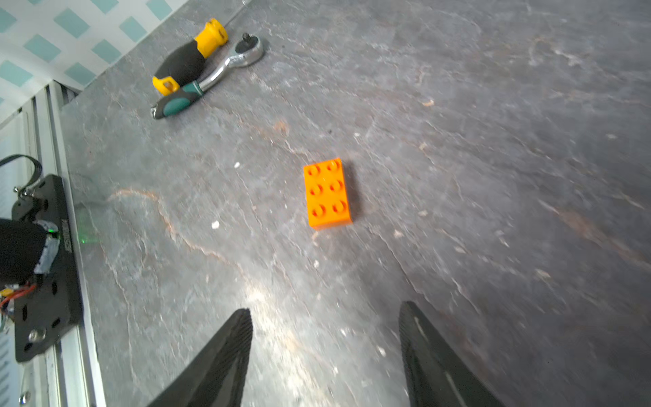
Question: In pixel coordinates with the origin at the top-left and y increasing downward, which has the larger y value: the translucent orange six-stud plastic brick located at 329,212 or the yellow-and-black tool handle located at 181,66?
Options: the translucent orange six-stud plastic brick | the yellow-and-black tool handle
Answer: the translucent orange six-stud plastic brick

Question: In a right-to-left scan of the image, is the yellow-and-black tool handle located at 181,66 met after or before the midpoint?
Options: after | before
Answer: after

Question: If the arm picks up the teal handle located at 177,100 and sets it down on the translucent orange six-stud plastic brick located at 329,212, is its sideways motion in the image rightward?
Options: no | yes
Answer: yes

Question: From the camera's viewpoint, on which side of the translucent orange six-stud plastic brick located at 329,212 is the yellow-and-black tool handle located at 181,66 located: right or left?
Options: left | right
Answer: left

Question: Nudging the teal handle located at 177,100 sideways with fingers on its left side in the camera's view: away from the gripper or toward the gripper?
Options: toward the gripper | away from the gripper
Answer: toward the gripper

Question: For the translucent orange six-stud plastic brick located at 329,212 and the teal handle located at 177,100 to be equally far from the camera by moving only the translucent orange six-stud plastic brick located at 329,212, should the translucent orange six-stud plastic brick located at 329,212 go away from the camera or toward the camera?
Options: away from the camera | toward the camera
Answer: away from the camera

